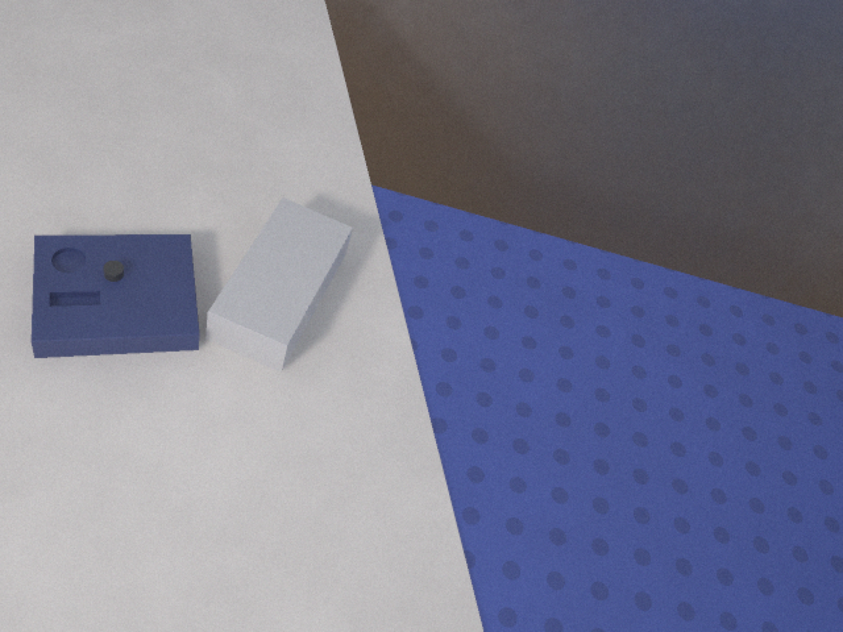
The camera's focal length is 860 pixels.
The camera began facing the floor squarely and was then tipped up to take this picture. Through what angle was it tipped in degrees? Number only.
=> 38
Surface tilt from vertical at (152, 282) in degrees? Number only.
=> 90
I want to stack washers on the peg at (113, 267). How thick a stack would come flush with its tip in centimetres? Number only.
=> 0.7
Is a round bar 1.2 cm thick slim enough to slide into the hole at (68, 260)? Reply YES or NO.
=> YES
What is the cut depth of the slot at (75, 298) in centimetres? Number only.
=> 0.6
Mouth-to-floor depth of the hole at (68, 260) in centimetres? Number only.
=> 0.4
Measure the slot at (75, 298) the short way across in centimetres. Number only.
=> 1.1
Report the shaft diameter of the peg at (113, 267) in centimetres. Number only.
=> 1.3
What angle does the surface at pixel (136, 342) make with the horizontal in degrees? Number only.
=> 88
